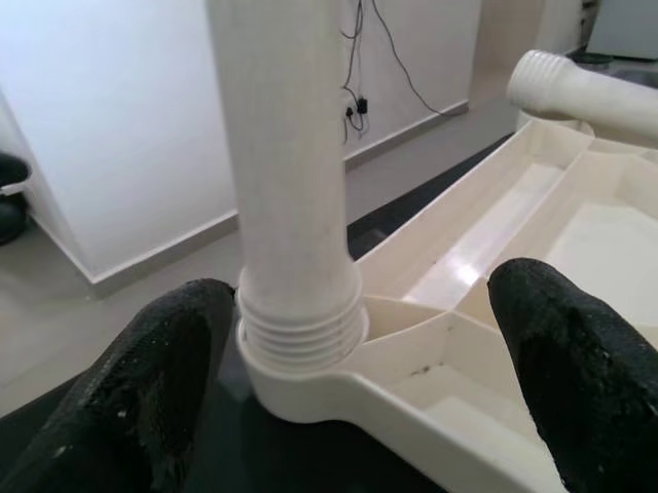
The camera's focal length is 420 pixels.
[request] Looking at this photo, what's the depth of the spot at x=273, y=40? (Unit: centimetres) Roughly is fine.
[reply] The distance between the lens and the spot at x=273, y=40 is 11 centimetres.
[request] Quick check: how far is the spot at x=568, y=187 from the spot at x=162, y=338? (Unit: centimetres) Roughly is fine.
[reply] Going straight from the spot at x=568, y=187 to the spot at x=162, y=338 covers 30 centimetres.
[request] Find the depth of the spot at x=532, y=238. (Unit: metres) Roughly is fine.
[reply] The spot at x=532, y=238 appears at a camera distance of 0.25 metres.
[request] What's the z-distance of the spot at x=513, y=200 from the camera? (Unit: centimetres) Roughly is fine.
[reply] The distance between the lens and the spot at x=513, y=200 is 30 centimetres.
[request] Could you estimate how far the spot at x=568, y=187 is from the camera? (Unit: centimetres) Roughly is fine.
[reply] From the viewpoint of this photo, the spot at x=568, y=187 is 29 centimetres away.
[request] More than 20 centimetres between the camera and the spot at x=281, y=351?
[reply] no
